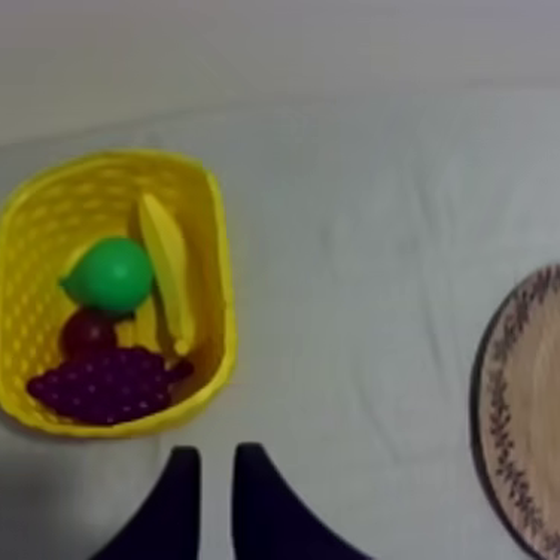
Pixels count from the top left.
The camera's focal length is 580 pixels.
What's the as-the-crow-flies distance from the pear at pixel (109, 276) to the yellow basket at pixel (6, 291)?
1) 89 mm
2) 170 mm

1)

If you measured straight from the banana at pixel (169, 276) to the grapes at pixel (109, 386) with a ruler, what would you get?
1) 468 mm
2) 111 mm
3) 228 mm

2)

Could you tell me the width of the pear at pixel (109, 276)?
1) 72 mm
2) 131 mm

1)

